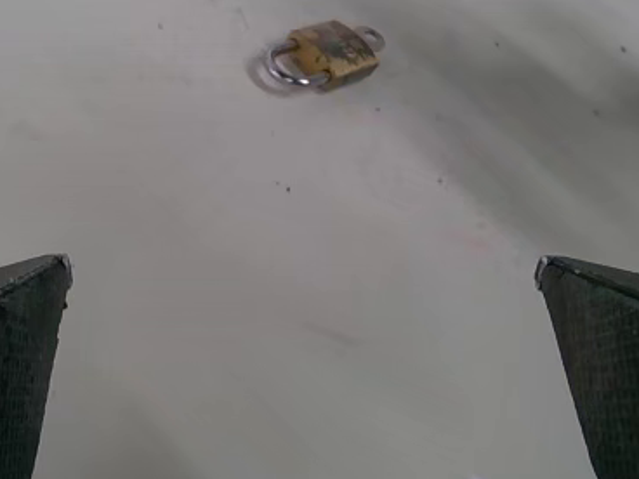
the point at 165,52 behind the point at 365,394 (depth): 4.6 cm
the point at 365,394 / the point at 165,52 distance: 11.8 cm
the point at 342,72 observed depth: 23.0 cm
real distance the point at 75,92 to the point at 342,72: 9.1 cm
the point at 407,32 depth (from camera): 26.8 cm
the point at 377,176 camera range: 21.2 cm
